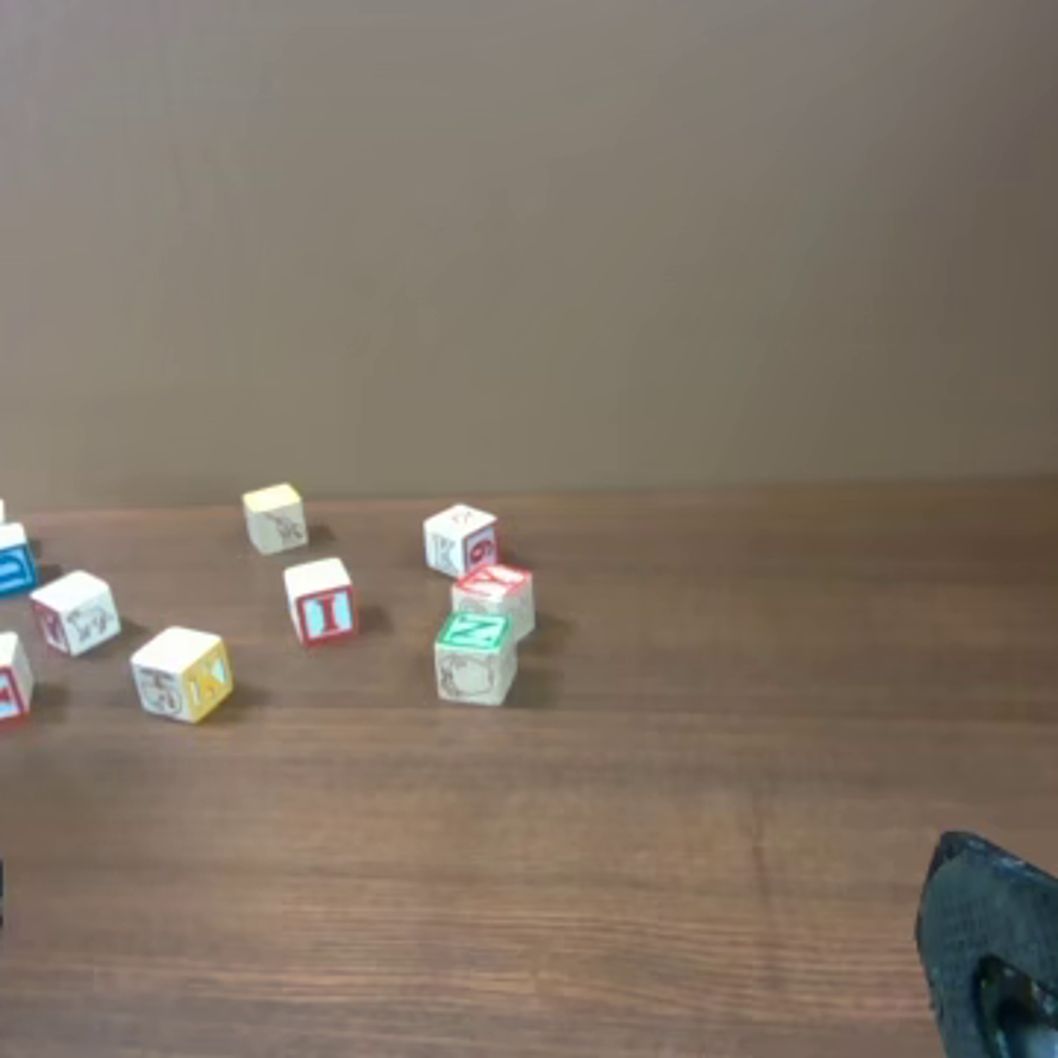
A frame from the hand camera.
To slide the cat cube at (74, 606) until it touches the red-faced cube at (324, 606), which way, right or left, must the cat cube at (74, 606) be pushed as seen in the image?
right
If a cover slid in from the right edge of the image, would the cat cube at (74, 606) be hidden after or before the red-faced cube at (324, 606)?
after
